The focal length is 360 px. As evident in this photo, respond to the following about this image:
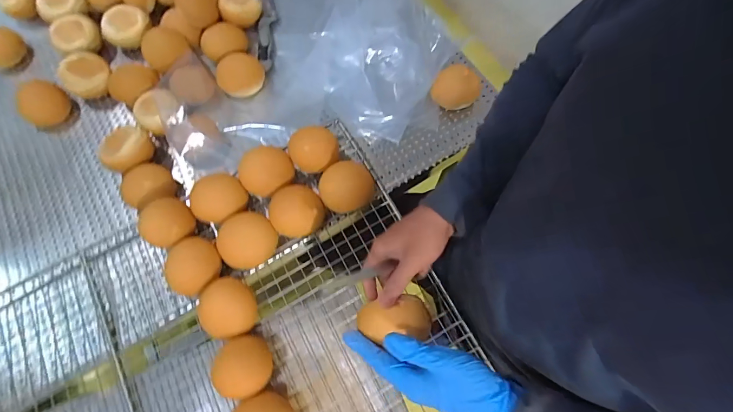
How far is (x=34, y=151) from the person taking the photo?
0.627 meters

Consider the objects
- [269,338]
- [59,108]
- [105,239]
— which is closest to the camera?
[269,338]

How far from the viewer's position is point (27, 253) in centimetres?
56.4

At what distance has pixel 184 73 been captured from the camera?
0.637 m

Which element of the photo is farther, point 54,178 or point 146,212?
point 54,178

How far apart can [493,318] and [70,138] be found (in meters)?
0.742

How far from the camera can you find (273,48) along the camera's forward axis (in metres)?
0.696

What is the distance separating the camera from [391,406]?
0.480 meters

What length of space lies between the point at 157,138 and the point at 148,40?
0.175 metres

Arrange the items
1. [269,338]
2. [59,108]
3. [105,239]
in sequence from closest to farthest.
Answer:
1. [269,338]
2. [105,239]
3. [59,108]

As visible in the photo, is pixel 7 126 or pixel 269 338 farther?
pixel 7 126

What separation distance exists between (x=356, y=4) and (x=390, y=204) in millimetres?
422

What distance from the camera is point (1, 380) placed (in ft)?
1.602

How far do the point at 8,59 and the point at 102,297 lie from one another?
50.9cm

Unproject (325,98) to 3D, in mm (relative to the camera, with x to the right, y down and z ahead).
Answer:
(-73, -191, 647)

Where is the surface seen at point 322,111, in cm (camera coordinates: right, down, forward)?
(-7.8, -16.8, 64.4)

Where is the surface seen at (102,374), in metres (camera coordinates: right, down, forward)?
(-0.366, 0.235, 0.505)

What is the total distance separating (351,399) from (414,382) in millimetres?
180

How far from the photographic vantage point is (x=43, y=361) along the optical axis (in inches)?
19.70

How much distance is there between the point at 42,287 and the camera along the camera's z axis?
53.8cm

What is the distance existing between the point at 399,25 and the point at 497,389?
614 millimetres

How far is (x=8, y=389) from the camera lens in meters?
0.484

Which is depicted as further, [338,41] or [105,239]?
[338,41]
